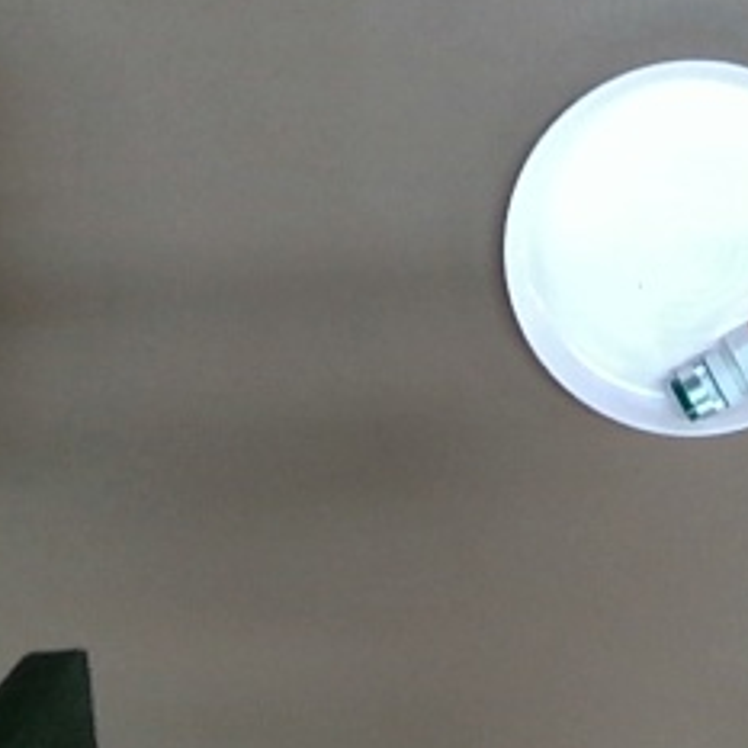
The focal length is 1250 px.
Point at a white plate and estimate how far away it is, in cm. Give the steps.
Location: (698, 197)
Edge pixels: (693, 62), (693, 434)
Size in pixels = 434 - 62 = 372 px
True size: about 18.2 cm
Depth = focal length * true size / size in pixels = 1250 * 18.2 / 372 = 61.2 cm
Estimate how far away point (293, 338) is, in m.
0.631
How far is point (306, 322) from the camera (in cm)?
63.0
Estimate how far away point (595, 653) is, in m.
0.648
